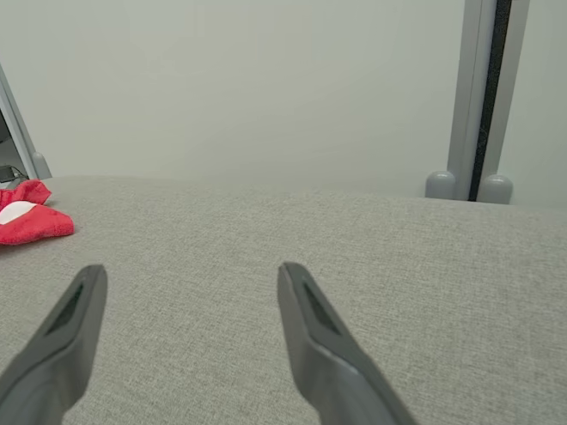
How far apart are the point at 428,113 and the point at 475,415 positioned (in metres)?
0.534

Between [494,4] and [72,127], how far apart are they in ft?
2.698

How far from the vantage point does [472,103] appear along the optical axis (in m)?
0.644

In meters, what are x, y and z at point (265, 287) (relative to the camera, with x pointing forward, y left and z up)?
(0.279, 0.012, -0.049)

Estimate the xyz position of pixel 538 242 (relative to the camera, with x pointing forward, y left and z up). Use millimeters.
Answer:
(319, -164, -21)

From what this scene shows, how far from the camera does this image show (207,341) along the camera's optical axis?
0.782 feet

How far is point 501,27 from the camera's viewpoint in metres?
0.599

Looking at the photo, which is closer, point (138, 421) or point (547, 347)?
point (138, 421)

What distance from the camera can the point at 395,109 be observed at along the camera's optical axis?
67.7 centimetres

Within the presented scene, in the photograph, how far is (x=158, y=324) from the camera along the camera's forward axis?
0.253 m

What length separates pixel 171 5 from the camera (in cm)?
71.1

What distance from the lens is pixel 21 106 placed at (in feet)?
3.154

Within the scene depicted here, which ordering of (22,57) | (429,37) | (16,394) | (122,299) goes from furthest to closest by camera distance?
1. (22,57)
2. (429,37)
3. (122,299)
4. (16,394)

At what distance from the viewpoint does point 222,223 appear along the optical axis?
36.8 cm

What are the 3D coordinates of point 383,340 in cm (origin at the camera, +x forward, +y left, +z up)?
(23.5, -5.1, -6.7)

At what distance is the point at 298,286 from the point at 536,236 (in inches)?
10.97

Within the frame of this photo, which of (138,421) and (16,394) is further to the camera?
(138,421)

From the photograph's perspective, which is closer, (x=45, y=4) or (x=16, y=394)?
(x=16, y=394)

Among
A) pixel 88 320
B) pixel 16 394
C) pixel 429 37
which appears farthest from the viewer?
pixel 429 37

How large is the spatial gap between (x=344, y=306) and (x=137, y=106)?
0.720 m

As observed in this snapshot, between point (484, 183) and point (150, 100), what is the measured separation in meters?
0.587

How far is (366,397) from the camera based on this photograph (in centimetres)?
7.4

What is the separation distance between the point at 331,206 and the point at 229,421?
0.230 m
